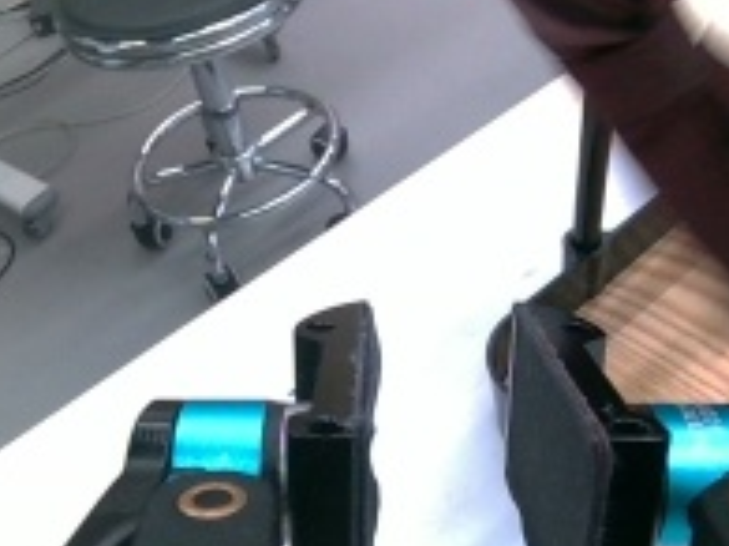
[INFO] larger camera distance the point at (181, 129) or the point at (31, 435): The point at (181, 129)
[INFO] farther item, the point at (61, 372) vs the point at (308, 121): The point at (308, 121)
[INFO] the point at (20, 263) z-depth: 4.5ft
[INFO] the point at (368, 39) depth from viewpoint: 5.6ft
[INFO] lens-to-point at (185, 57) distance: 3.1ft
